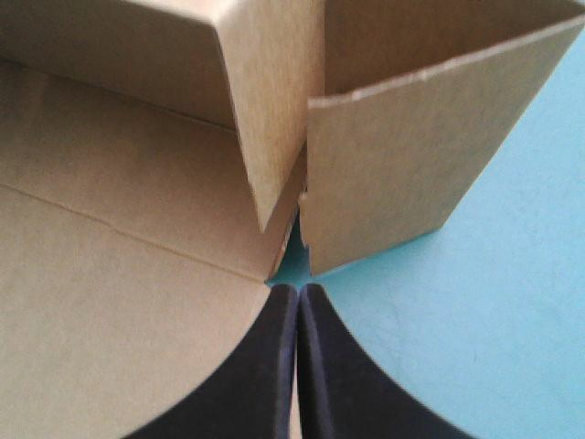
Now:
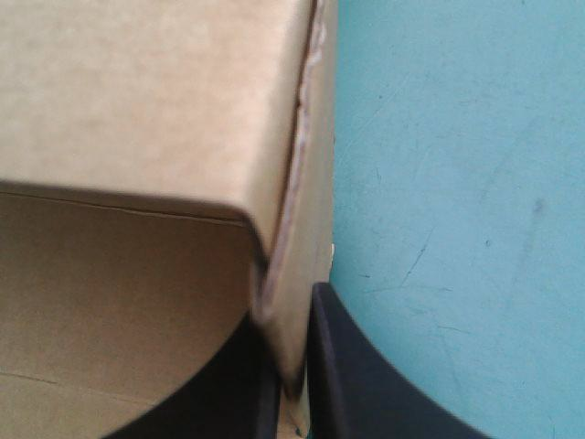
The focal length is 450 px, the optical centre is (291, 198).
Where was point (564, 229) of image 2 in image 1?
[485, 187]
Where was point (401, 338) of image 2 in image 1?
[352, 276]
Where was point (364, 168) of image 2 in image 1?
hidden
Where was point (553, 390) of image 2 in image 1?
[475, 316]
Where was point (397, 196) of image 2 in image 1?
hidden
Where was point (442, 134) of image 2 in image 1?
hidden
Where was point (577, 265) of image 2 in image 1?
[495, 216]
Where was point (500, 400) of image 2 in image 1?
[432, 324]
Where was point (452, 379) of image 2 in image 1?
[393, 308]
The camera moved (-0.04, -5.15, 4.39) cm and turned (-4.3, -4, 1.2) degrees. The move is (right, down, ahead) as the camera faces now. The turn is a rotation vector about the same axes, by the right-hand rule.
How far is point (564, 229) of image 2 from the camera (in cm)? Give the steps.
In image 1: (485, 187)
Lens distortion: small
Corrected for the turn = (485, 187) rotated by (4.3, 4, -1.2) degrees = (524, 148)
Shift in y = 148 - 229 = -81 px
Pixels from centre = 148 - 198 = -50 px
Depth = (focal length × move down - pixels from centre × move ahead) / shift = (450 × (-5.15) - (-50) × 4.39) / (-81) = (-2317.5 - (-219.5)) / (-81) = -2098 / (-81) = 25.9 cm
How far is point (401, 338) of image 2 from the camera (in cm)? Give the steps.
In image 1: (352, 276)
Lens distortion: small
Corrected for the turn = (352, 276) rotated by (4.3, 4, -1.2) degrees = (385, 241)
Shift in y = 241 - 338 = -97 px
Pixels from centre = 241 - 198 = 43 px
Depth = (focal length × move down - pixels from centre × move ahead) / shift = (450 × (-5.15) - 43 × 4.39) / (-97) = (-2317.5 - 188.77) / (-97) = -2506.27 / (-97) = 25.8 cm
